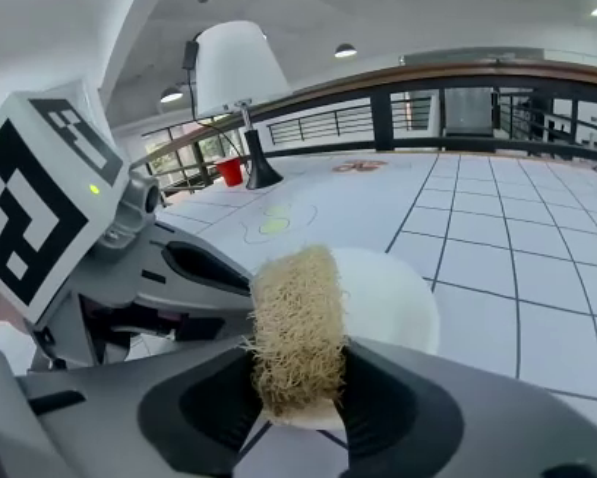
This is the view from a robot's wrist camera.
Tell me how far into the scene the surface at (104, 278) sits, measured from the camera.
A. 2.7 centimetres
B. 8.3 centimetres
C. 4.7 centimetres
B. 8.3 centimetres
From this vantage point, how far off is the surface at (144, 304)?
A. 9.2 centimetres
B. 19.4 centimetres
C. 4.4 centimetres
A. 9.2 centimetres
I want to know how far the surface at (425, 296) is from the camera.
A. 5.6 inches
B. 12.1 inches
A. 5.6 inches
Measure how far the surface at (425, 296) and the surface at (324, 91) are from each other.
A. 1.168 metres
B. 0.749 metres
B. 0.749 metres
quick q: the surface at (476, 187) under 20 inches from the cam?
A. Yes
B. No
A. Yes
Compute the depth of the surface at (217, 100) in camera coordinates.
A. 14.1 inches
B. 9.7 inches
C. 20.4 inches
A. 14.1 inches
